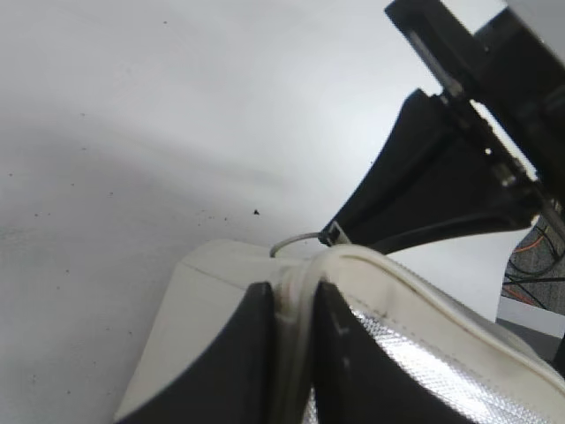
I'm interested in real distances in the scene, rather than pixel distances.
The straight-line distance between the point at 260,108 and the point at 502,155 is 0.168 meters.
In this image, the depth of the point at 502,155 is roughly 0.151 meters.
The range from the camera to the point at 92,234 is 0.240 meters.
